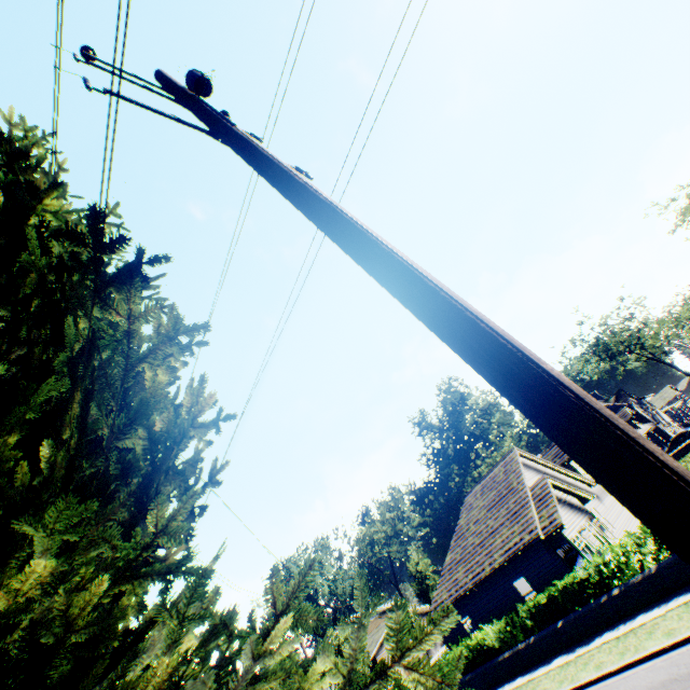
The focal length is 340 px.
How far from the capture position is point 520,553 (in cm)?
1817

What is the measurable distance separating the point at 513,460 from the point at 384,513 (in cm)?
5892

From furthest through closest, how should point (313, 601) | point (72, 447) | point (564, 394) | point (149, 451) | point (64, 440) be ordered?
point (313, 601) → point (64, 440) → point (149, 451) → point (72, 447) → point (564, 394)

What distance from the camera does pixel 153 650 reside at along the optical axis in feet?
7.06

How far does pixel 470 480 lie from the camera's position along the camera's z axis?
69.6m

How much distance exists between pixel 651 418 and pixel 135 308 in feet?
208

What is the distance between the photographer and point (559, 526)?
56.6 feet

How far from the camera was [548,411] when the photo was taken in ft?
4.02

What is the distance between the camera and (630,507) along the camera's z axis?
108cm

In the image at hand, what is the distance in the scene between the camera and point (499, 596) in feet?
63.6

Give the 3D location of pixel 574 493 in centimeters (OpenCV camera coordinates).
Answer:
(1343, 869, 2022)

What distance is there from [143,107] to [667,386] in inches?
3845

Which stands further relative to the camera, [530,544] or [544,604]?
[530,544]

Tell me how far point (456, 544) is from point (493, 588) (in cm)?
443

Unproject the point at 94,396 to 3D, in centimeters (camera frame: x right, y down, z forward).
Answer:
(-159, 32, 218)

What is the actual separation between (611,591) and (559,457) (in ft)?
51.8

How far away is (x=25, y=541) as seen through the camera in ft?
5.33

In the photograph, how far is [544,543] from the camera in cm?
1805

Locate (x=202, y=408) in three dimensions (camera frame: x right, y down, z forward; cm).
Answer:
(-107, 47, 257)

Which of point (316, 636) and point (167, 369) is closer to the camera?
point (167, 369)

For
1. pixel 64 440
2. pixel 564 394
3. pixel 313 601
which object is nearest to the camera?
pixel 564 394

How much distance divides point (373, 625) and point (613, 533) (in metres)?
48.2

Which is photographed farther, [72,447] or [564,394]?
[72,447]
